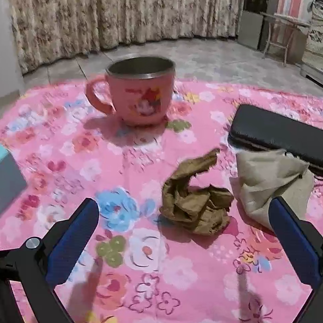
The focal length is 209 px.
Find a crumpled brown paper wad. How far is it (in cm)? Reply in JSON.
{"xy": [196, 202], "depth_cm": 14.1}
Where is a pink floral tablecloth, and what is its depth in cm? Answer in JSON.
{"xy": [168, 281], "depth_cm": 12.0}
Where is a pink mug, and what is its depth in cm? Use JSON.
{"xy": [136, 91], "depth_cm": 20.5}
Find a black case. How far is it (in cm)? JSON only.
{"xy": [283, 137], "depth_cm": 22.8}
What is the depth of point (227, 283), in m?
0.12
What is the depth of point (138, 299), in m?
0.11
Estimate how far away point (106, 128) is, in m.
0.24
